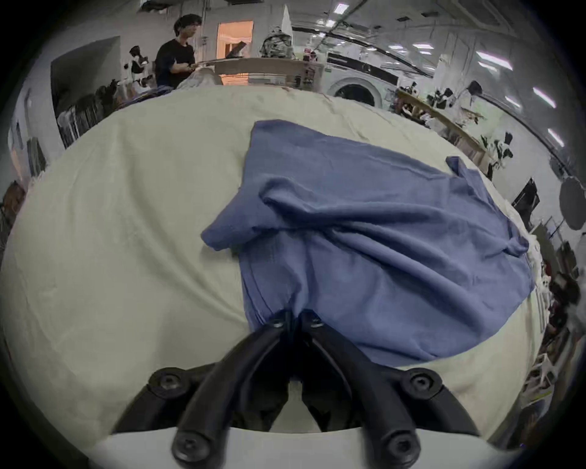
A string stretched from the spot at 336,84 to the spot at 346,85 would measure 81 millimetres.
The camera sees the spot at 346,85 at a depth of 941 millimetres.
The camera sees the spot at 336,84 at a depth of 934 millimetres.
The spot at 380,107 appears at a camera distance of 1034 millimetres.
